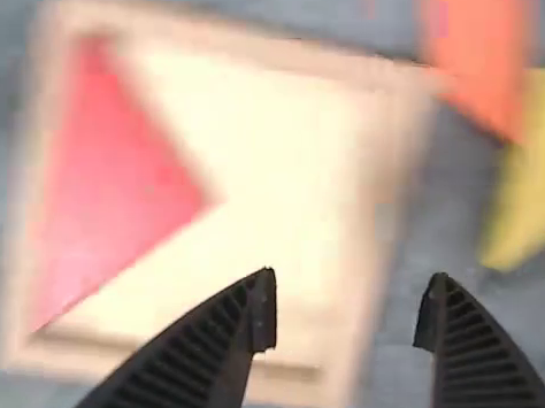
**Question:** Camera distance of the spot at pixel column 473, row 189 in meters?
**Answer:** 0.185

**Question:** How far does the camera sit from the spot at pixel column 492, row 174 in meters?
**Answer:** 0.183

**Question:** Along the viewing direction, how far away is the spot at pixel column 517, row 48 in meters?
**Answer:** 0.173

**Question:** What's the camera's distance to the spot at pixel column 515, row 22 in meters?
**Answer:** 0.171

